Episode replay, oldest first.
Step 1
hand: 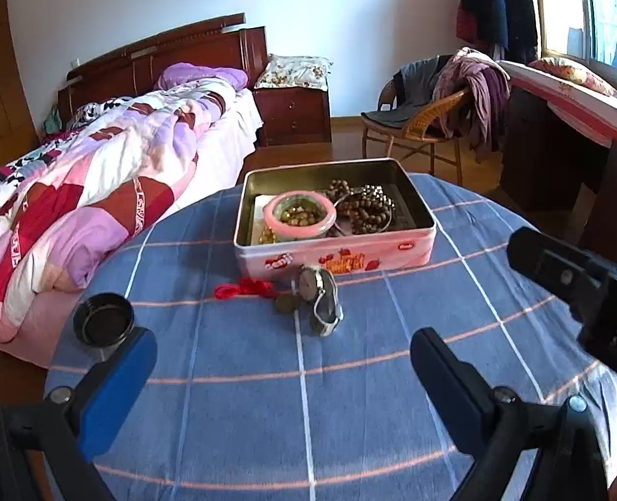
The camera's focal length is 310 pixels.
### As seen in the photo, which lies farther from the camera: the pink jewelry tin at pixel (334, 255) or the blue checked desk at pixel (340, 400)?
the pink jewelry tin

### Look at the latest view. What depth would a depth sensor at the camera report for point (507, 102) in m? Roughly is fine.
approx. 0.98 m

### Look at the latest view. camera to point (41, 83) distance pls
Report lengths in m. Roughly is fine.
approx. 1.85 m

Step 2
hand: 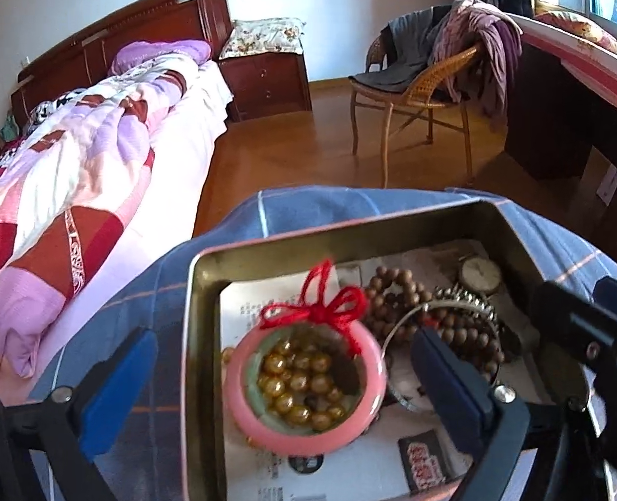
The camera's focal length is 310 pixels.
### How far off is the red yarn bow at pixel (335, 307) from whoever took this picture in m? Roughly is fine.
approx. 0.15 m

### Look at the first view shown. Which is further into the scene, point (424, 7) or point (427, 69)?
point (424, 7)

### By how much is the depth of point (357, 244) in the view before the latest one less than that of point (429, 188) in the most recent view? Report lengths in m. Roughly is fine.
0.91 m

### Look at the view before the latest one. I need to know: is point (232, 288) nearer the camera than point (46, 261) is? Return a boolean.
true

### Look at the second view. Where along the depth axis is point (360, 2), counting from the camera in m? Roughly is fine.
approx. 1.60 m

